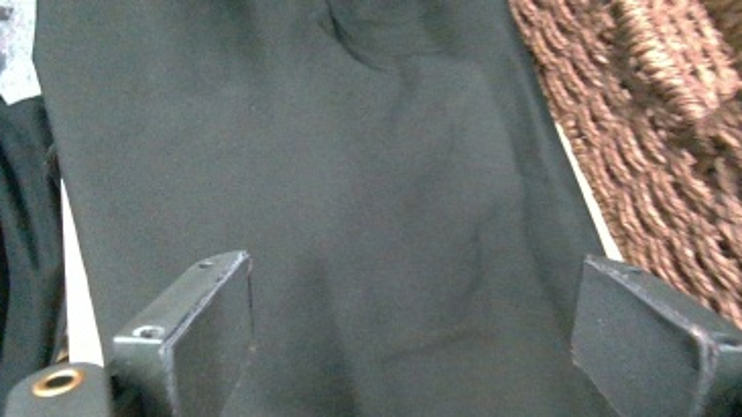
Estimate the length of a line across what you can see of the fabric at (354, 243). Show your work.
True size ≈ 20.9 cm
Edges: (82, 243), (596, 243)
Size in the image = 596 − 82 = 514 px
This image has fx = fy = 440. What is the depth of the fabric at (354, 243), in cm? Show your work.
Depth = focal length × true size / size in the image = 440 × 20.9 / 514 = 17.9 cm
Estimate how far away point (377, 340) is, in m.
0.161
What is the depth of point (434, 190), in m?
0.175
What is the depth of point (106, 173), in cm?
17.6
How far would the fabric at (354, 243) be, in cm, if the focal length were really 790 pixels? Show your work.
Depth = focal length × true size / size in the image = 790 × 20.9 / 514 = 32.1 cm
